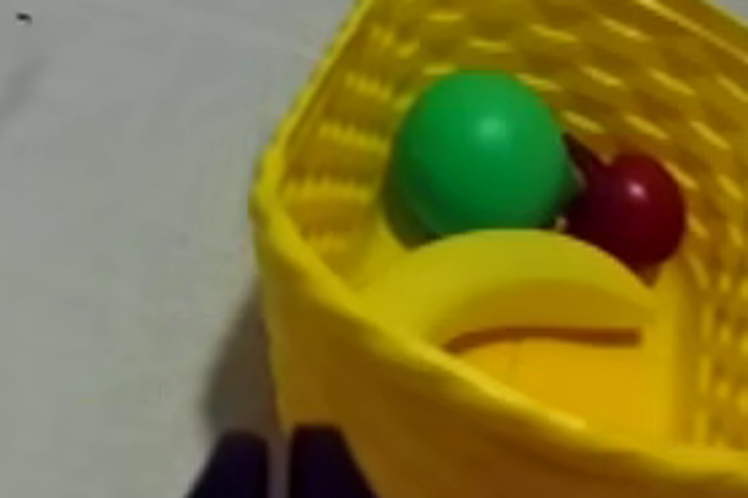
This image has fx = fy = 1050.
To pick up the small red fruit seen at (628,211), how wide is it across?
4.1 cm
Next, the distance between the basket seen at (574,496) and the green fruit seen at (477,152).
15.6 cm
Estimate the distance from the camera to the banana.
35.4 cm
Give me the depth of the small red fruit seen at (628,211).
37.7 cm
